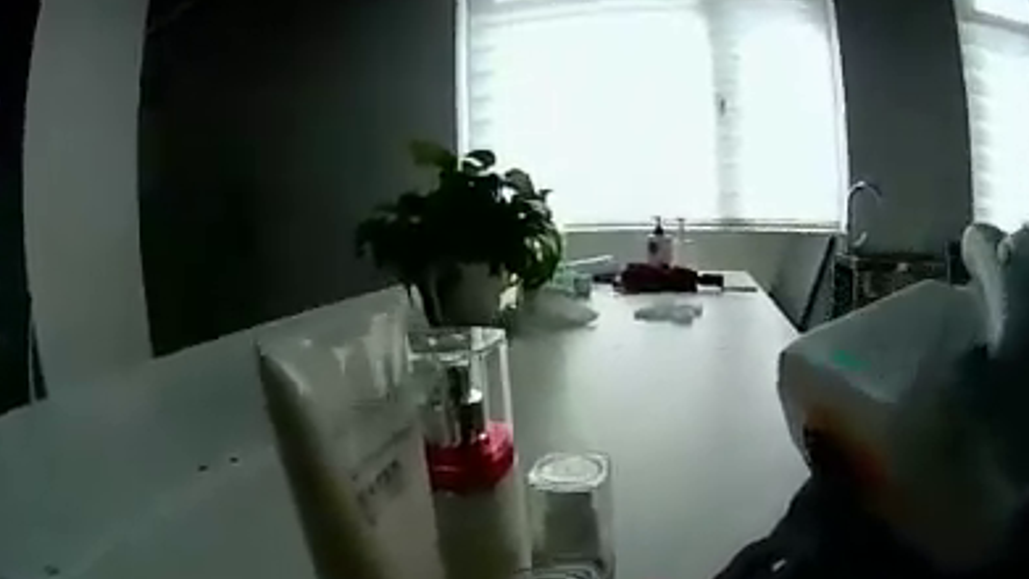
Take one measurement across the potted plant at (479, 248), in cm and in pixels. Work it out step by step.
Physical size: about 30.8 cm
Edge pixels: (401, 198), (538, 286)
Size in the image = sqrt((538 - 401)^2 + (286 - 198)^2) = 163 px
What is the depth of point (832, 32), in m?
2.01
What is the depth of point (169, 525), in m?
0.33
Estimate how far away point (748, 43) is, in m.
2.15
